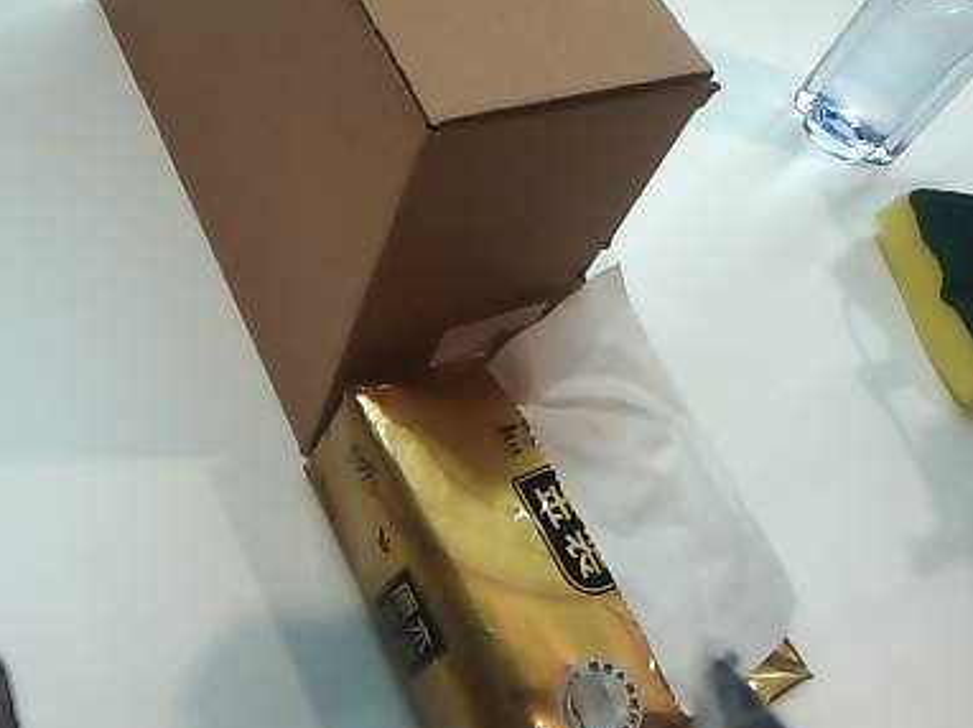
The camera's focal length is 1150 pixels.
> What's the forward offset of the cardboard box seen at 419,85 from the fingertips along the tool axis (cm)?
19.4cm
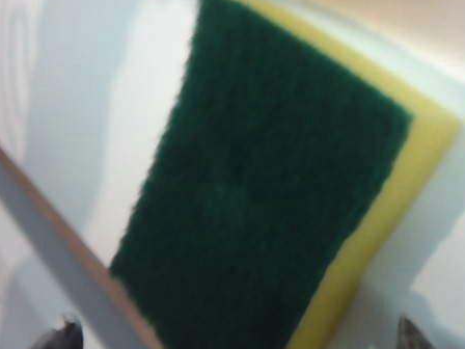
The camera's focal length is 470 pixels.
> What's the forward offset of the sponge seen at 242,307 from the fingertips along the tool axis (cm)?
2.3cm
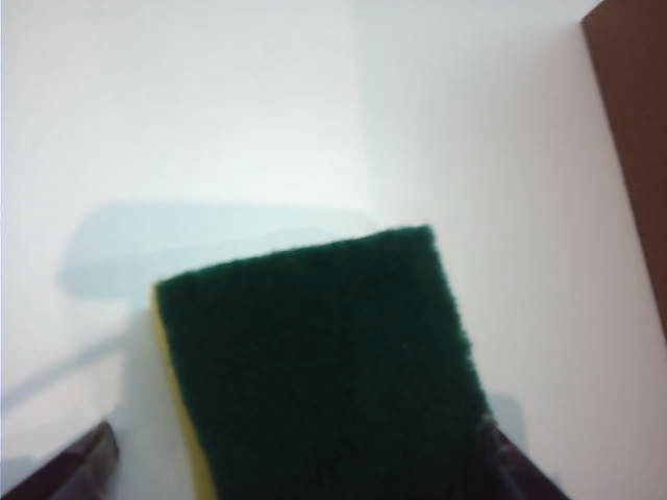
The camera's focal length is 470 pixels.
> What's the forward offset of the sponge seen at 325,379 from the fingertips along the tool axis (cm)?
1.0cm
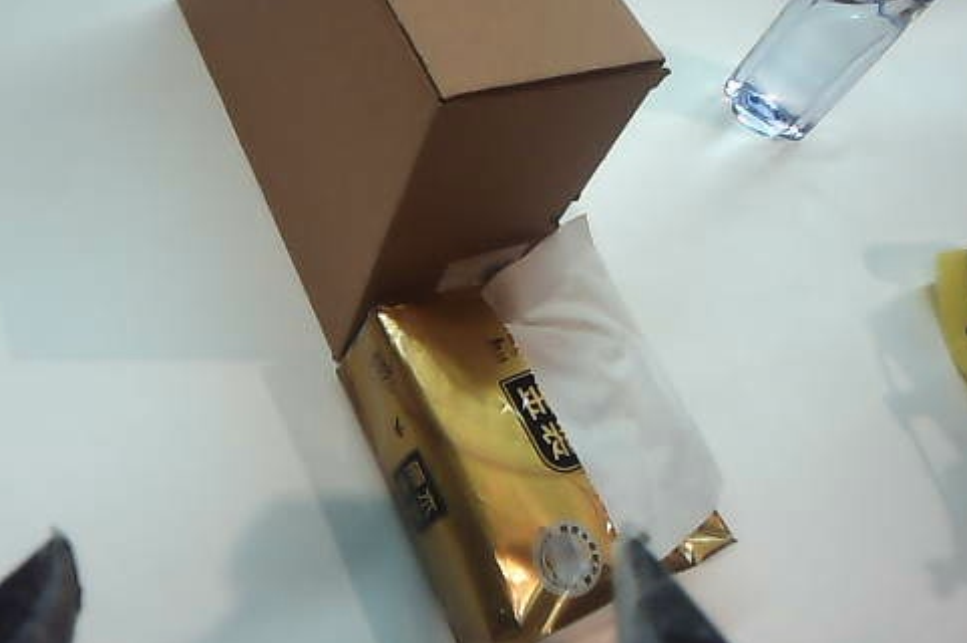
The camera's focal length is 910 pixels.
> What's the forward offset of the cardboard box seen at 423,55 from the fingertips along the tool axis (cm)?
20.1cm
